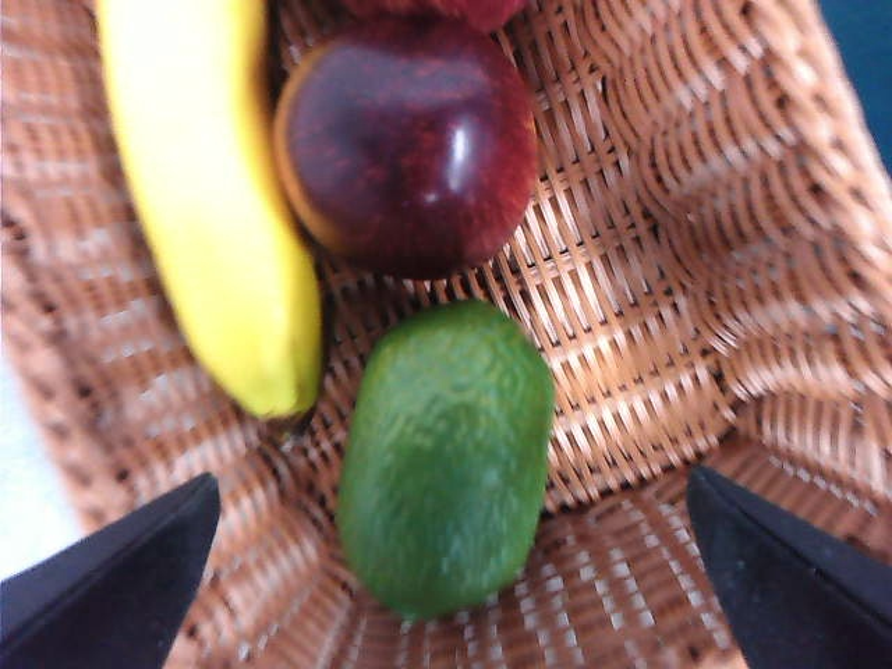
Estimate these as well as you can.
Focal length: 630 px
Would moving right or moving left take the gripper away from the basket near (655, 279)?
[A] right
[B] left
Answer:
B
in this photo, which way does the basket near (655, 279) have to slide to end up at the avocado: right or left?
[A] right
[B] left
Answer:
B
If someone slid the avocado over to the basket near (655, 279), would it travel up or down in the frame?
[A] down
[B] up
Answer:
B
